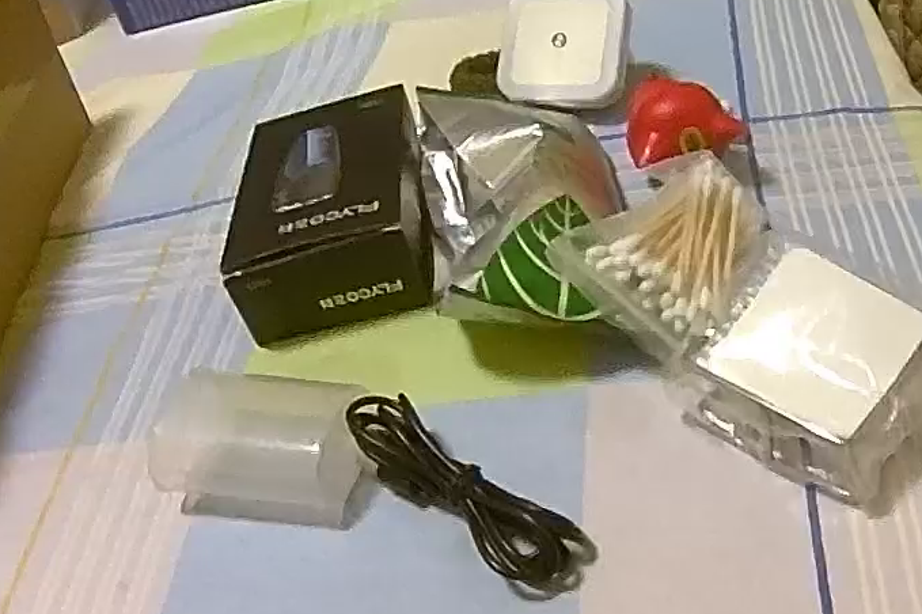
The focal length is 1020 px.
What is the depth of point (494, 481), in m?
0.35
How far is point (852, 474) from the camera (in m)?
0.31
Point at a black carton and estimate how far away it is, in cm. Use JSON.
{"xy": [329, 242], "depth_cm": 39.5}
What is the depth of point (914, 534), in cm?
30.3
